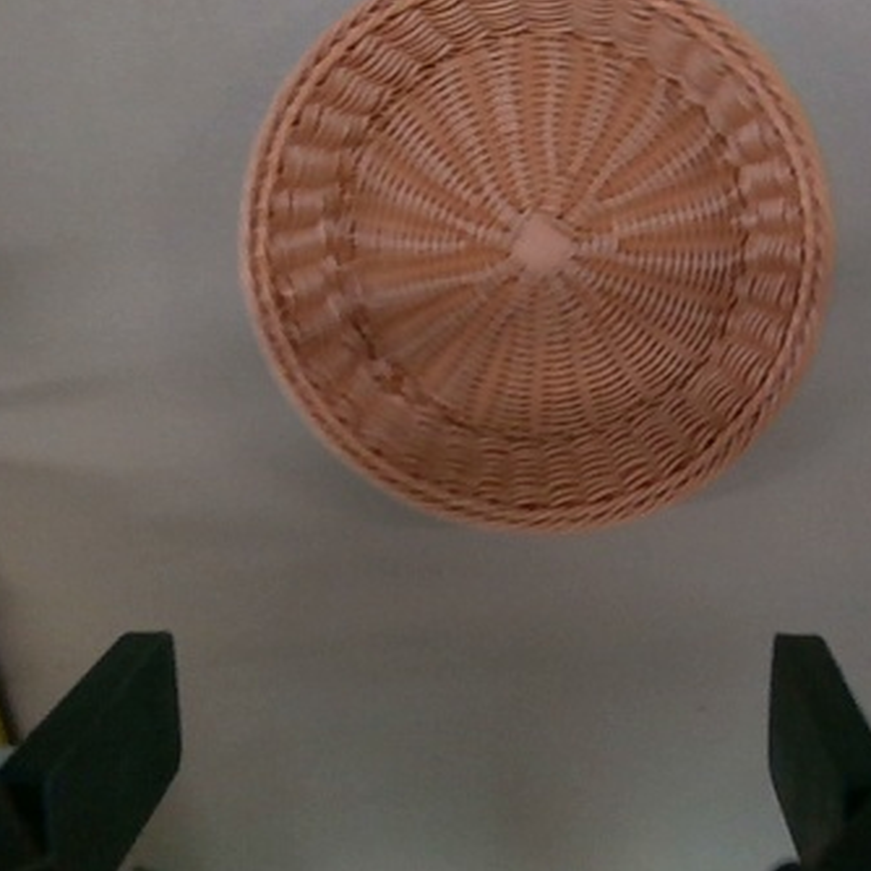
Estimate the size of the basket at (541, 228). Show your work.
Actual size ~ 29.2 cm
Opposite edges: (329, 30), (744, 445)
Apparent size = sqrt((744 - 329)**2 + (445 - 30)**2) = 587 px
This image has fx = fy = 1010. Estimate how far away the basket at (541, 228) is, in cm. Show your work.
Distance from the camera = focal length * actual size / apparent size = 1010 * 29.2 / 587 = 50.2 cm
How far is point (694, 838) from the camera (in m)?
0.639
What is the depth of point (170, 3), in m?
0.537
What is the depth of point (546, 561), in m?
0.601
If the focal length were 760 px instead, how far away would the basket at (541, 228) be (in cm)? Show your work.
Distance from the camera = focal length * actual size / apparent size = 760 * 29.2 / 587 = 37.8 cm
